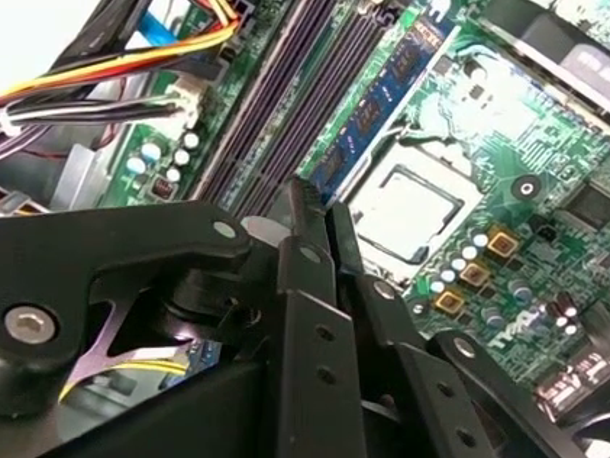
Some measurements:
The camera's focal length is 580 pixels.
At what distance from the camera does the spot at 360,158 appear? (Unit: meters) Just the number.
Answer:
0.244
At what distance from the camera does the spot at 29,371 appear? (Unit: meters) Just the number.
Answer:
0.066
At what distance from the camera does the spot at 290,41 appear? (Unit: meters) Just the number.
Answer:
0.218
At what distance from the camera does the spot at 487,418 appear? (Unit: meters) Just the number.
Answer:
0.112
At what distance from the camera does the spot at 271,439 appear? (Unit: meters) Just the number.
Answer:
0.071
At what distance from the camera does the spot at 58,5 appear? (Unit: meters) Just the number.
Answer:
0.236
